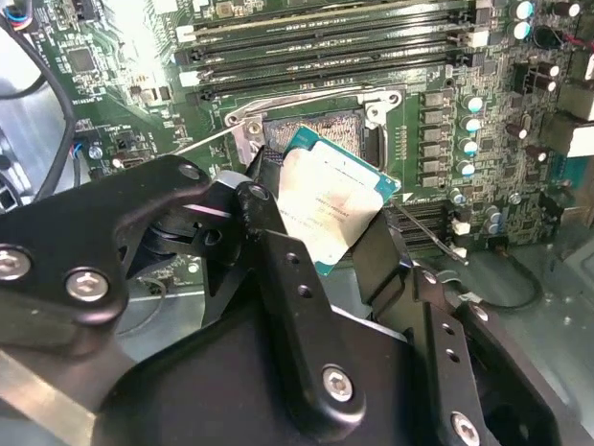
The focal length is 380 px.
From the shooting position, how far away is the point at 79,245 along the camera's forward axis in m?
0.07

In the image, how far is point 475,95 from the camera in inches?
8.62

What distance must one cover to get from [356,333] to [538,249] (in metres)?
0.24

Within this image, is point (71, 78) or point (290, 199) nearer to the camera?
point (290, 199)

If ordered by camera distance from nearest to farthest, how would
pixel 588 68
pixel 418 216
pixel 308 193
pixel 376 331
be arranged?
pixel 376 331
pixel 308 193
pixel 588 68
pixel 418 216

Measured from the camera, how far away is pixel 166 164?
0.340ft

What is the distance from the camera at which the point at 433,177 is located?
0.792ft

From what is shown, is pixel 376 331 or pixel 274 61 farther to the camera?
pixel 274 61

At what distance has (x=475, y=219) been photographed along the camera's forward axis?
26.4 cm

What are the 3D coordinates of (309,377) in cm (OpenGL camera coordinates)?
(0.2, -2.5, -6.3)

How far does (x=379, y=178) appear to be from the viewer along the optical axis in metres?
0.15

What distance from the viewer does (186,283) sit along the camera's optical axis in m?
0.29

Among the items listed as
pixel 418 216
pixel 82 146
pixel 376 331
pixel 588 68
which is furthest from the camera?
pixel 418 216

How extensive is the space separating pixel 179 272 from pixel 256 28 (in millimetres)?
177

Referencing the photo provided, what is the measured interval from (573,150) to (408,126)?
0.296ft

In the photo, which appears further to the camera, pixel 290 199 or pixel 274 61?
pixel 274 61

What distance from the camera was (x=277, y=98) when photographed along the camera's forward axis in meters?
0.22

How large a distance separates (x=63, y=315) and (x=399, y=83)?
0.20 meters

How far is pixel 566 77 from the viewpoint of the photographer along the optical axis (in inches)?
8.35

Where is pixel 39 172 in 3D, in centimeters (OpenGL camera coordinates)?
(-17.4, 3.4, -25.4)

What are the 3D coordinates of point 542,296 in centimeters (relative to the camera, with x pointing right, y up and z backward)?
(15.3, -4.6, -23.4)

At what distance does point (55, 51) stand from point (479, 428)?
24.9cm
